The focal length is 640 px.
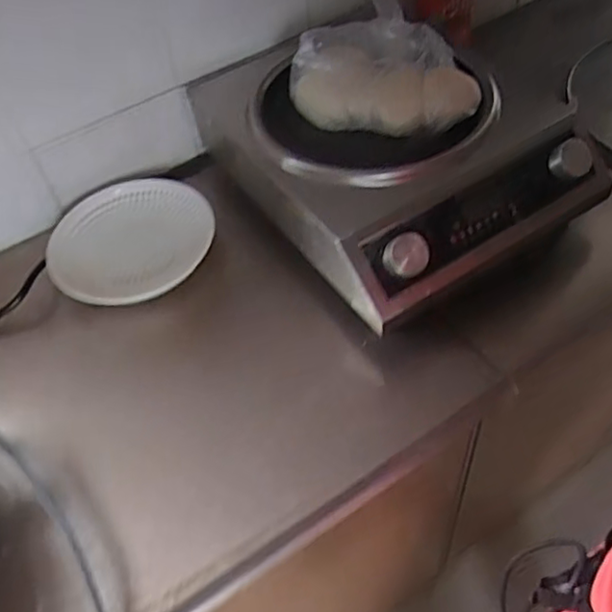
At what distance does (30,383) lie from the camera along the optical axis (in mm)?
723

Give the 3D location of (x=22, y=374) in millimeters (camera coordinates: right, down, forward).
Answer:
(-320, 78, 724)

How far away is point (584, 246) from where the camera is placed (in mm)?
765

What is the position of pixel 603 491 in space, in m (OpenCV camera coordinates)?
(0.583, 0.363, 1.256)

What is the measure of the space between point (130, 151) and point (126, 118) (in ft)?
0.178

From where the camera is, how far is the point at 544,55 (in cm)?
97.7

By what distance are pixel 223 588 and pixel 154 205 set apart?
0.471m

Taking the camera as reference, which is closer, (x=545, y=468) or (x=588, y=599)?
(x=588, y=599)

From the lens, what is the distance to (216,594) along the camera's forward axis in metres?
0.568

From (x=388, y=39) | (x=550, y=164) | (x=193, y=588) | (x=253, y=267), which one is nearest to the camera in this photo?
(x=193, y=588)

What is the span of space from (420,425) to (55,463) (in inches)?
13.92

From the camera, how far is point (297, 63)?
73.7 cm

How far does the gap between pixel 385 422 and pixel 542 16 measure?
2.505ft

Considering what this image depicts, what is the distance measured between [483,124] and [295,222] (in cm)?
22.5

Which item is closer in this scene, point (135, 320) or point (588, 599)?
point (588, 599)

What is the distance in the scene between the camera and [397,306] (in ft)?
2.036

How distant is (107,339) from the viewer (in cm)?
75.0

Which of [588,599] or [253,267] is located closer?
[588,599]

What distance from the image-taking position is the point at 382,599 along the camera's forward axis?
3.564 ft

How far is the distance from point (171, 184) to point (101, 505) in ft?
1.386

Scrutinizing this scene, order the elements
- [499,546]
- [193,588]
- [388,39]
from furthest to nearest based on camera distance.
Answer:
[499,546] > [388,39] > [193,588]

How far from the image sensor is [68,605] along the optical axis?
0.546m

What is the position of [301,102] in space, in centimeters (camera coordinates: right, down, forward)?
(-0.5, -23.5, 74.0)
